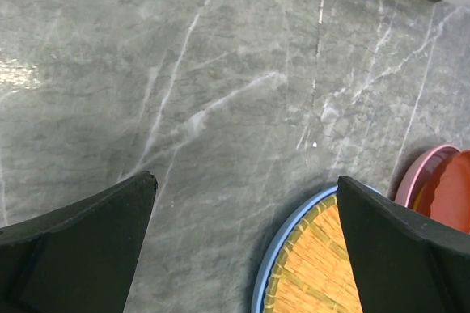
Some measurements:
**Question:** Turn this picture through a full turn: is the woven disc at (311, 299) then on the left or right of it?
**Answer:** right

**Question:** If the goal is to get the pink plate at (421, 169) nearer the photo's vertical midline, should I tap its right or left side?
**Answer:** right

